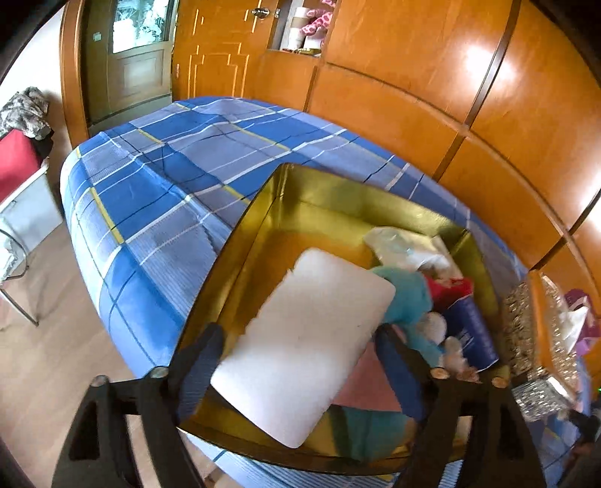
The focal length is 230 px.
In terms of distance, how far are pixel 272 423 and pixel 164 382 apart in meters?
0.059

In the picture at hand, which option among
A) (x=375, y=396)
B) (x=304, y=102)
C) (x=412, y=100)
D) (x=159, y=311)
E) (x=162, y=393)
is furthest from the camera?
(x=304, y=102)

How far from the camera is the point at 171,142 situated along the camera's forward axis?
1.116ft

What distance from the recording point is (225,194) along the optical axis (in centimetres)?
27.4

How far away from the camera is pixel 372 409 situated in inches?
4.65

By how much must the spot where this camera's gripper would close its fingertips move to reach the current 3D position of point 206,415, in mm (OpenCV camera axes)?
(-68, 82, 3)

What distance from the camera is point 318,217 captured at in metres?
0.282

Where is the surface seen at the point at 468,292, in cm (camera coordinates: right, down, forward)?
(18.1, 3.4, 19.3)

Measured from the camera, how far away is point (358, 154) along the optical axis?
42.5 cm

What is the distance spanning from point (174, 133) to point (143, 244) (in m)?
0.303

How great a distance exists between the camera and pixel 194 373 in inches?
2.95

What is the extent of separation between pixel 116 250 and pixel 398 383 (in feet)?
0.897

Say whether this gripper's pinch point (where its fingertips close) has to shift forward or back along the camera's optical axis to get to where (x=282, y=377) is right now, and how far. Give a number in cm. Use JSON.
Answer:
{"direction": "back", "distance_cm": 3.1}

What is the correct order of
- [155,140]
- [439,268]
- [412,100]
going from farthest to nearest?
[412,100] → [155,140] → [439,268]

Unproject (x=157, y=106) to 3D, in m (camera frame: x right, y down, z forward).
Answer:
(-1.955, -2.138, 2.200)

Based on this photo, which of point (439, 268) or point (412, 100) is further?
point (412, 100)

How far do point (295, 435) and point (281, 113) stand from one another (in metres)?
0.630

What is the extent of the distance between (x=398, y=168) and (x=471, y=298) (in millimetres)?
348

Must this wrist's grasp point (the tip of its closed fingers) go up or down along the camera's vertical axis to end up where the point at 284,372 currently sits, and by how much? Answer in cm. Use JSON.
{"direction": "down", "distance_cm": 1.9}

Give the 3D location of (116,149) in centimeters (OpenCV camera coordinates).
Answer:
(-36.0, -21.9, 30.9)

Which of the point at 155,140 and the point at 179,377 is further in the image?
the point at 155,140

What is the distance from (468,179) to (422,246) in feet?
1.178

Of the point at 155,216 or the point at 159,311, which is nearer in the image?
the point at 159,311

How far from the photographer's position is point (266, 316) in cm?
11.6

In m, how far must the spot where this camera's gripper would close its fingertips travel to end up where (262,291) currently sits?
0.081

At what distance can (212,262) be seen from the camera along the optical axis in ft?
0.688

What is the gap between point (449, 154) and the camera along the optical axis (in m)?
0.403
